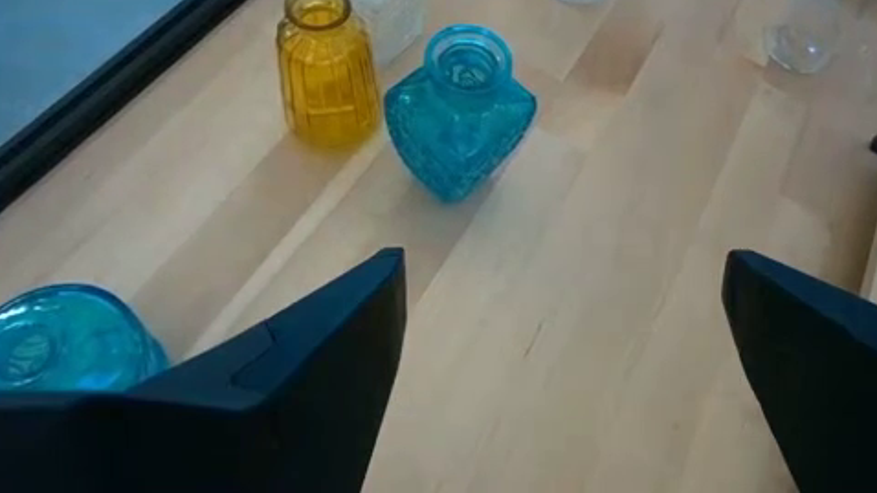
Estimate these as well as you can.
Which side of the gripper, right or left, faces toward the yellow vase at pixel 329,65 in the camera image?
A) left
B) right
A
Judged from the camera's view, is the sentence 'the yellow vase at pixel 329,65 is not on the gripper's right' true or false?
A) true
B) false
A
